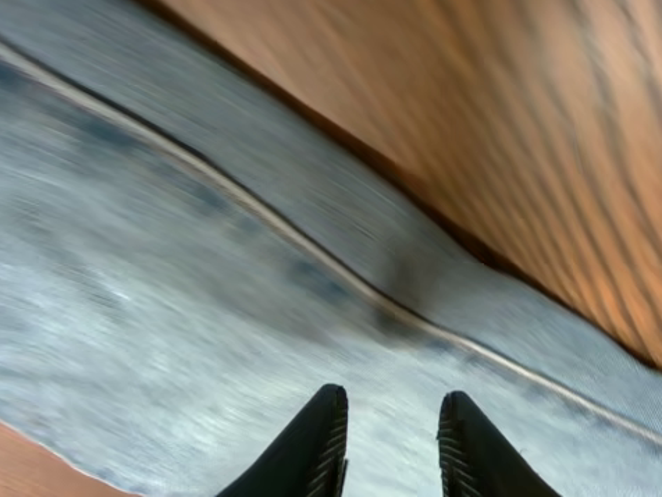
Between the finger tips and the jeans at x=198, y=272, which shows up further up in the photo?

The jeans at x=198, y=272.

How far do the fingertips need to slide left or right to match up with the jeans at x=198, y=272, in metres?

Left by 0.049 metres.

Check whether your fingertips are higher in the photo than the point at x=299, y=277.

No.

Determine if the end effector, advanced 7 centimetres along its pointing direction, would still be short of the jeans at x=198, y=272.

No.

